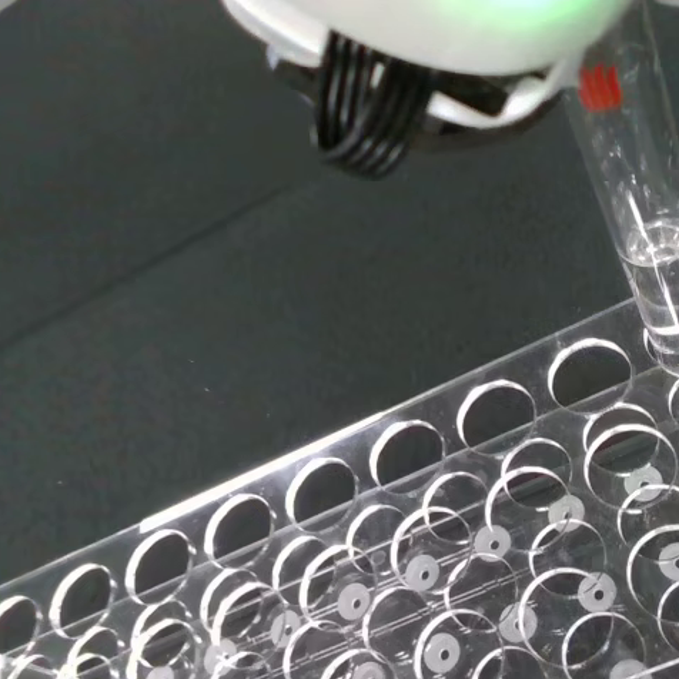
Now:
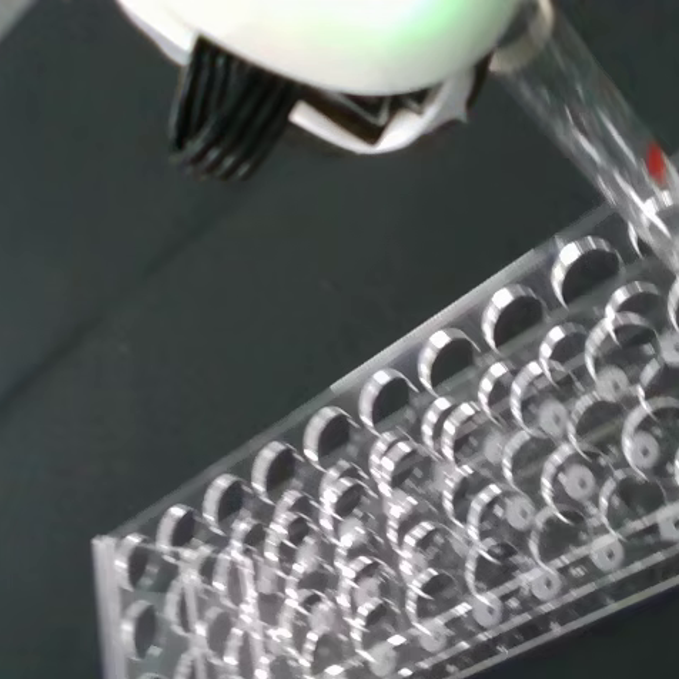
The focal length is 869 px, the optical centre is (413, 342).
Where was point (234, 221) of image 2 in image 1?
[106, 305]
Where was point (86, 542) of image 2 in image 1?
out of view
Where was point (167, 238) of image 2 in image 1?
[20, 316]
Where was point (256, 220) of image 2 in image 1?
[133, 306]
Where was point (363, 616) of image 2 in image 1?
out of view
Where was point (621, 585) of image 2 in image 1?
out of view
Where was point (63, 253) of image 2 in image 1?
out of view
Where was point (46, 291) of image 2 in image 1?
out of view
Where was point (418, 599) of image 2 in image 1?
out of view
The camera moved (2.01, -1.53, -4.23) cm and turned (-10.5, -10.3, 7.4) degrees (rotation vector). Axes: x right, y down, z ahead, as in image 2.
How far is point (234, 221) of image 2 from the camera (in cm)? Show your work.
Match in image 1: (106, 305)
Lens distortion: small
Without the rotation = (106, 305) rotated by (10.5, 10.3, -7.4) degrees = (256, 177)
Disparity in y = 177 - 221 = -44 px
Pixels from centre = 177 - 342 = -165 px
Depth = (focal length * move down - pixels from centre * move ahead) / disparity = (869 * (-1.53) - (-165) * (-4.23)) / (-44) = (-1329.57 - 697.95) / (-44) = -2027.52 / (-44) = 46.1 cm
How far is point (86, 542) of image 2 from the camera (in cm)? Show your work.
Match in image 1: out of view, so can't triangulate
Depth ~ 44.8 cm
